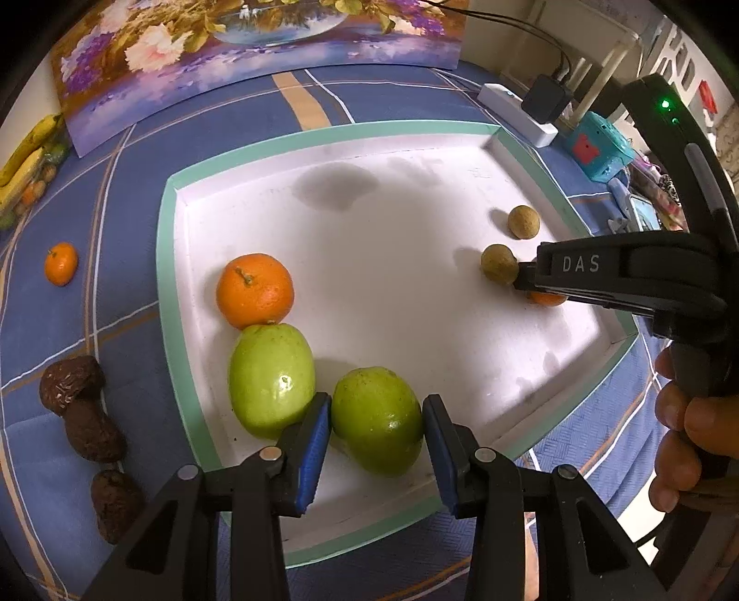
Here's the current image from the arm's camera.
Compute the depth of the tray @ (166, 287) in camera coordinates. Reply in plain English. It's 4.6 in away.
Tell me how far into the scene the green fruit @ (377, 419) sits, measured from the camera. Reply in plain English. Looks like 4.0 in.
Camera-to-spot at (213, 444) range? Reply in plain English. Its depth is about 4.2 in.
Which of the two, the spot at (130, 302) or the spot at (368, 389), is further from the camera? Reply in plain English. The spot at (130, 302) is the more distant one.
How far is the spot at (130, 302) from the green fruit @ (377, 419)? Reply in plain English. Roughly 6.7 in.
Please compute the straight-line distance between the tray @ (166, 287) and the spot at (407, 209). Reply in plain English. Approximately 6.1 in.
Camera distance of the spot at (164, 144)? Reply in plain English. Somewhere near 6.9 in.
